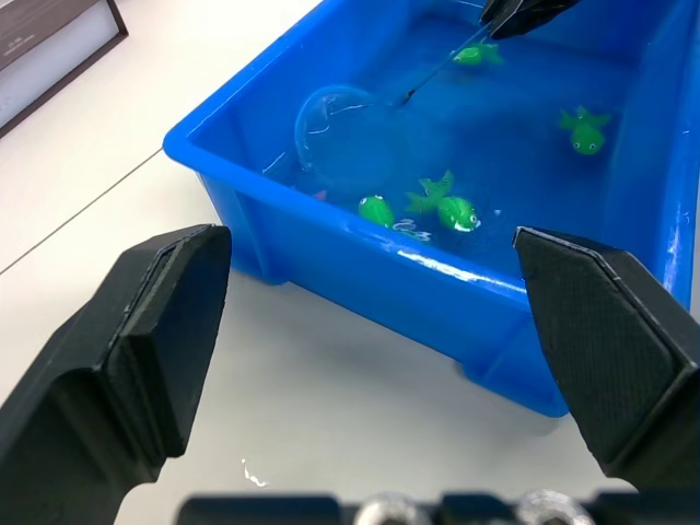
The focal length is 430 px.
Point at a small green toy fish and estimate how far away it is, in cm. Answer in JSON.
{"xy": [586, 136], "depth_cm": 25.1}
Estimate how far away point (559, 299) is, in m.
0.081
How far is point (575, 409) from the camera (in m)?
0.075
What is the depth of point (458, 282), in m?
0.138
